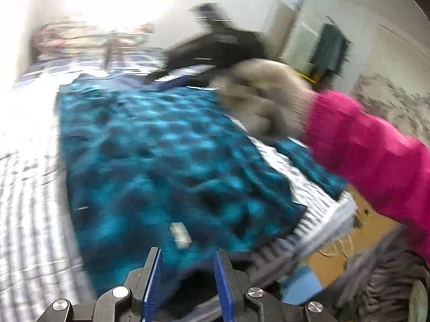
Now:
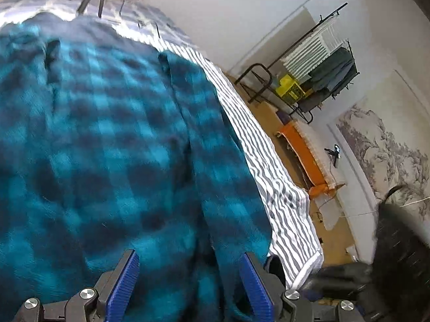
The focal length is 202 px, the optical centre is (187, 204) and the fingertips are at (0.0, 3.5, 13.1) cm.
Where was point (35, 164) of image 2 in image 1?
[139, 152]
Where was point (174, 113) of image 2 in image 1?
[209, 122]
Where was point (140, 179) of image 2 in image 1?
[200, 157]
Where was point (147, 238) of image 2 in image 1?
[213, 181]
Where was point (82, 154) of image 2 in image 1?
[162, 150]
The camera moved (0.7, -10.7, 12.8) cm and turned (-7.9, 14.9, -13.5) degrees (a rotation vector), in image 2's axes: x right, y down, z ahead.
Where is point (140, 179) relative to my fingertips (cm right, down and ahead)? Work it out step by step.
In image 1: (200, 157)
Lens distortion: small
Without the rotation = (200, 157) rotated by (7.9, -14.9, 13.5) degrees = (162, 124)
Parallax in y = 124 − 179 = -55 px
Pixels from centre = 124 − 204 = -80 px
Depth = (focal length × move down − pixels from centre × move ahead) / parallax = (202 × (-10.7) − (-80) × 12.8) / (-55) = (-2161.4 − (-1024)) / (-55) = -1137.4 / (-55) = 20.7 cm
Right of the camera = (x − centre x) × depth / focal length = (140 − 187) × 20.7 / 202 = -4.8 cm
Down from the camera = (y − centre y) × depth / focal length = (179 − 204) × 20.7 / 202 = -2.6 cm
Offset = (right, down, depth) − fingertips = (-4.8, -2.6, 20.7) − (0.0, 3.5, 13.1) = (-4.8, -6.1, 7.6) cm
Would the fingertips close on that exact spot? no
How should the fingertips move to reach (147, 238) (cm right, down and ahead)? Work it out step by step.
In image 1: (213, 181)
Lens distortion: small
Without the rotation = (213, 181) rotated by (7.9, -14.9, 13.5) degrees = (169, 153)
Parallax in y = 153 − 238 = -85 px
Pixels from centre = 153 − 204 = -51 px
Depth = (focal length × move down − pixels from centre × move ahead) / parallax = (202 × (-10.7) − (-51) × 12.8) / (-85) = (-2161.4 − (-652.8)) / (-85) = -1508.6 / (-85) = 17.7 cm
Right of the camera = (x − centre x) × depth / focal length = (147 − 187) × 17.7 / 202 = -3.5 cm
Down from the camera = (y − centre y) × depth / focal length = (238 − 204) × 17.7 / 202 = 3.0 cm
Offset = (right, down, depth) − fingertips = (-3.5, 3.0, 17.7) − (0.0, 3.5, 13.1) = (-3.5, -0.5, 4.6) cm
Would the fingertips close on that exact spot? no
